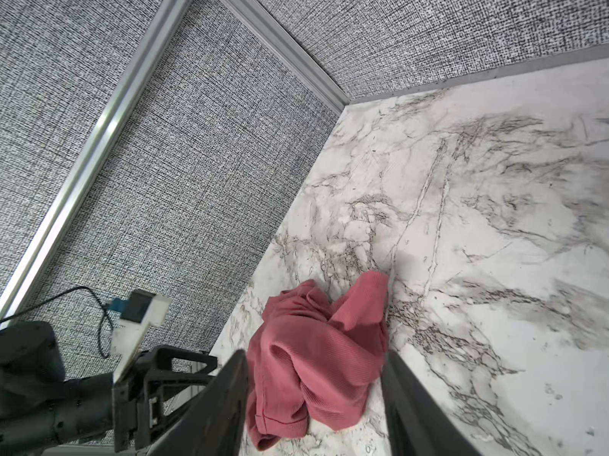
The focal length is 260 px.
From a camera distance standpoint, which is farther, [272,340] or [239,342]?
[239,342]

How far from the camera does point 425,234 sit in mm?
301

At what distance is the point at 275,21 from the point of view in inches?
20.88

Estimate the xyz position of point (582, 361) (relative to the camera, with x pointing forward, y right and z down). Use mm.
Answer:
(167, 188, 85)

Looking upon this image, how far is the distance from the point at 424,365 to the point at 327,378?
95mm

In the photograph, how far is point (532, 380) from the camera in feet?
0.601

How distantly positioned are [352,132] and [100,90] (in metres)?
0.490

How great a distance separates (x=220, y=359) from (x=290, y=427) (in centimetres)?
32.4

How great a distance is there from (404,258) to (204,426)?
0.289 metres

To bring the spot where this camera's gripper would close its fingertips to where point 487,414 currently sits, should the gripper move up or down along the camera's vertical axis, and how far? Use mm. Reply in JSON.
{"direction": "down", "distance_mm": 89}

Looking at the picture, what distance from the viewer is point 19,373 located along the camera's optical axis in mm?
255

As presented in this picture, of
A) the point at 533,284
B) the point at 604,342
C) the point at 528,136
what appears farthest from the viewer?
the point at 528,136

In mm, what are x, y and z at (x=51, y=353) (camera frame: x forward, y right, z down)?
(282, -262, 122)

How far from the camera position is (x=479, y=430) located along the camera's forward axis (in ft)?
0.645

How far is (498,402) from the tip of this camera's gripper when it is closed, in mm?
192

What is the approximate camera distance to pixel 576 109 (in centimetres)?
22.3

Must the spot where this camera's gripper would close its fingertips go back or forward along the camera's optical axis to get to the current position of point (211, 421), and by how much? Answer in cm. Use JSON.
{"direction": "back", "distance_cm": 3.1}

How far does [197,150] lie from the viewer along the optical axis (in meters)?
0.581

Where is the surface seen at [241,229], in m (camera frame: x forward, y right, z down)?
(0.667, -0.161, 0.002)

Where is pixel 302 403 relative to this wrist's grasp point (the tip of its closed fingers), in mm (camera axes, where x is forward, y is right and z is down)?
(225, -6, 154)

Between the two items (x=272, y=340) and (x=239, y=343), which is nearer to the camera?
(x=272, y=340)

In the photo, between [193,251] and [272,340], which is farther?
[193,251]

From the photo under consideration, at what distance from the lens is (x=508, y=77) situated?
293 mm

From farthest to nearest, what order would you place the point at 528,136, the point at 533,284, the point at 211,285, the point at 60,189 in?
the point at 211,285 → the point at 60,189 → the point at 528,136 → the point at 533,284

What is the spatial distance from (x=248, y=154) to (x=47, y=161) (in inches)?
14.48

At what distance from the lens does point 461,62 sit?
0.341 metres

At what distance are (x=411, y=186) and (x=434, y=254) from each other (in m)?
0.107
